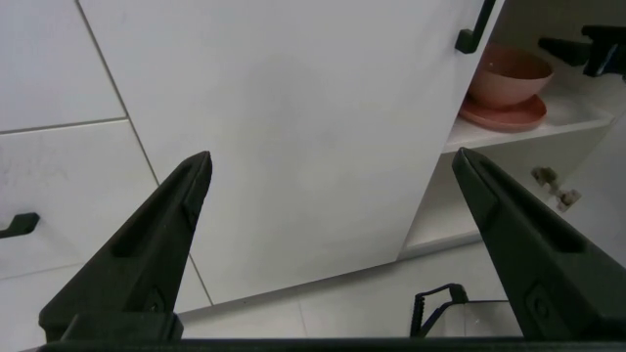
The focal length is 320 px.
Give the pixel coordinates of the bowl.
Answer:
(509, 72)

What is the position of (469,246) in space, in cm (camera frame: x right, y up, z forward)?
(40.7, -17.3, 83.8)

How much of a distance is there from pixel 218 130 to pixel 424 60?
0.775 feet

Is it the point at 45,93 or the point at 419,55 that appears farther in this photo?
the point at 419,55

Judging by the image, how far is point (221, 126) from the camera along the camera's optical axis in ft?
1.11

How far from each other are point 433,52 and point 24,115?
15.79 inches

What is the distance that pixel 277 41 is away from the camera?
0.29 m

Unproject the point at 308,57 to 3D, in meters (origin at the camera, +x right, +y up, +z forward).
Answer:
(-0.004, 0.120, 0.312)

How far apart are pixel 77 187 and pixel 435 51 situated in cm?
41.6

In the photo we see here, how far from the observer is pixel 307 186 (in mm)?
440

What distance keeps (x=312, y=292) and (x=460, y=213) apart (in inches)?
15.52

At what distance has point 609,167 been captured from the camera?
60.3 cm

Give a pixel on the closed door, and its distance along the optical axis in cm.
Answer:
(284,127), 36.1 cm

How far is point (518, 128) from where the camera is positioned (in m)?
0.53

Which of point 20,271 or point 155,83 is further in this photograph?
point 20,271

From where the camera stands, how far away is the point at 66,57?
0.849 feet

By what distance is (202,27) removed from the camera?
10.57 inches

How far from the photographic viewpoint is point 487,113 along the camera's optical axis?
0.54 metres

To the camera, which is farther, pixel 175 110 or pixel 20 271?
pixel 20 271
